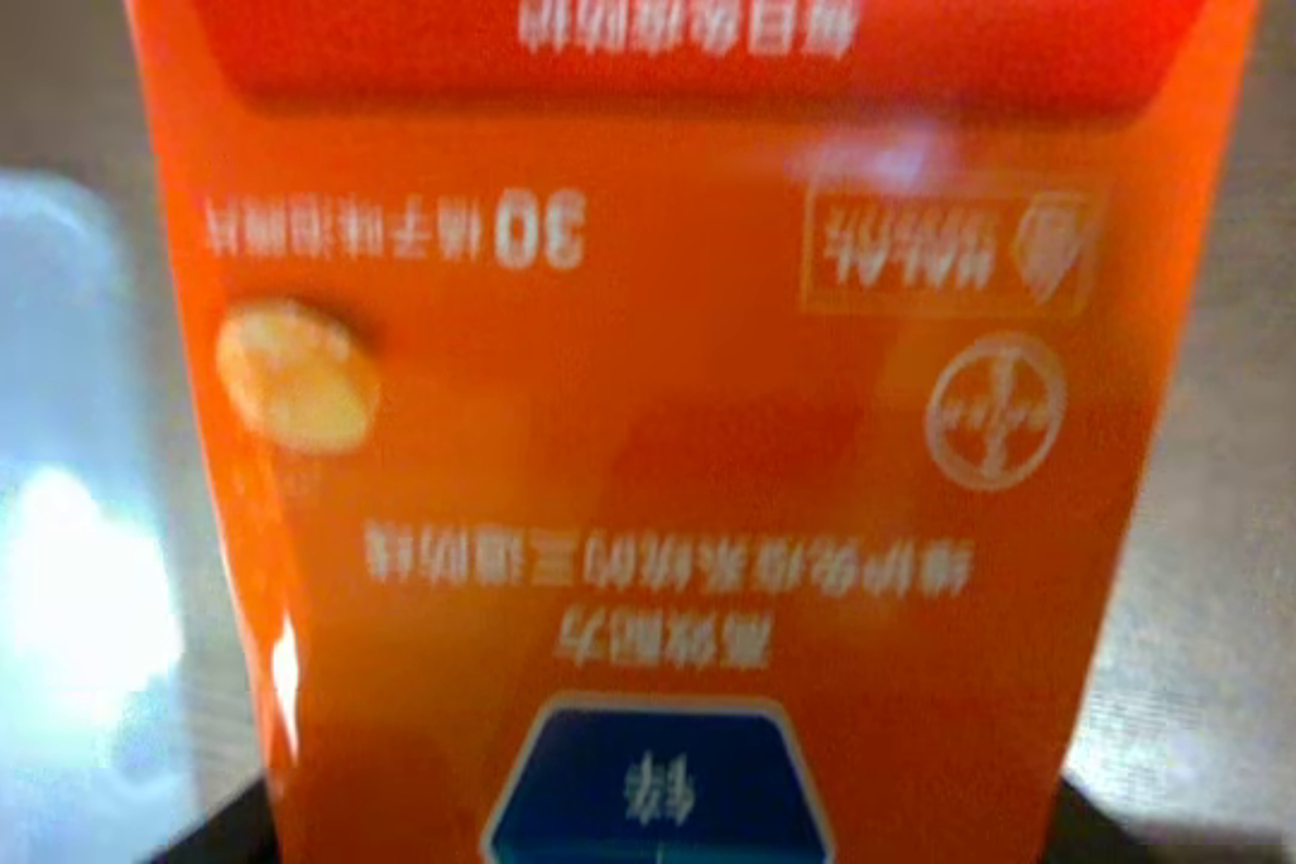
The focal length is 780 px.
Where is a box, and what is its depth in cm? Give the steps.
Position in the image: (678, 411)
Edges: (202, 432), (1150, 432)
Size in pixels = 1150 - 202 = 948 px
Physical size: about 6.1 cm
Distance = focal length * physical size / size in pixels = 780 * 6.1 / 948 = 5.0 cm
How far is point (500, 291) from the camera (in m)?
0.048
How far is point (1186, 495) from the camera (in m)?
0.180
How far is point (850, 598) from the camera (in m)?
0.051
